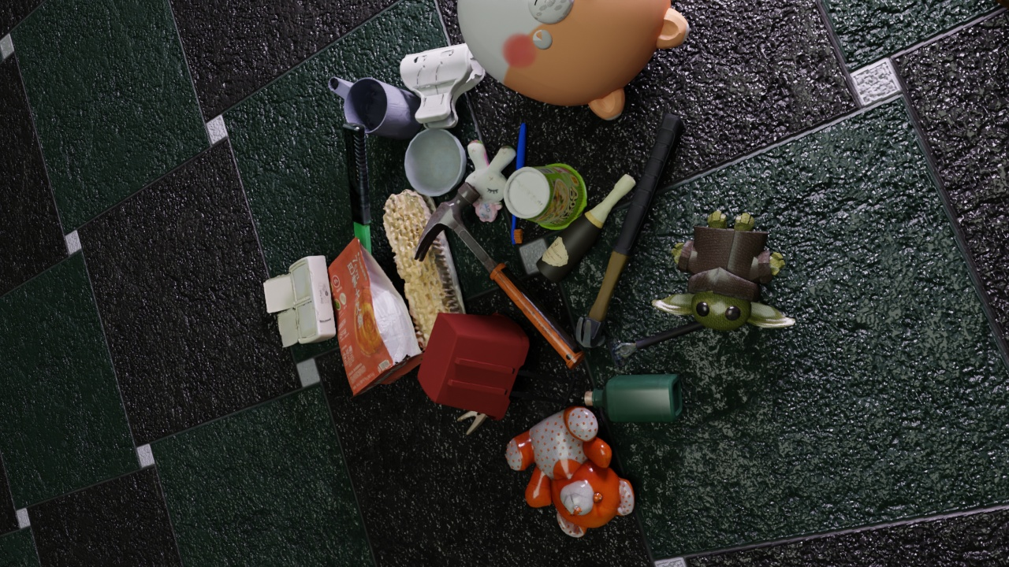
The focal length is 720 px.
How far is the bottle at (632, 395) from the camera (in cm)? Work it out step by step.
Edges: (584, 399), (681, 398)
Real span across the line of sight ≈ 13.6 cm
Span in the image = √((681 - 584)² + (399 - 398)²) = 97 px
Distance from the camera = focal length × real span / span in the image = 720 × 13.6 / 97 = 100.9 cm
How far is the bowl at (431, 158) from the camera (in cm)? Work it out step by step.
Edges: (435, 128), (435, 197)
Real span across the line of sight ≈ 10.8 cm
Span in the image = 197 - 128 = 69 px
Distance from the camera = focal length × real span / span in the image = 720 × 10.8 / 69 = 112.7 cm
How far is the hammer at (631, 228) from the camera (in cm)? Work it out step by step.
Edges: (671, 113), (584, 346)
Real span across the line of sight ≈ 33.8 cm
Span in the image = √((671 - 584)² + (346 - 113)²) = 249 px
Distance from the camera = focal length × real span / span in the image = 720 × 33.8 / 249 = 97.7 cm
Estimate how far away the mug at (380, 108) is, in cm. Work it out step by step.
Edges: (328, 87), (419, 104)
Real span across the line of sight ≈ 14.8 cm
Span in the image = √((419 - 328)² + (104 - 87)²) = 93 px
Distance from the camera = focal length × real span / span in the image = 720 × 14.8 / 93 = 114.6 cm
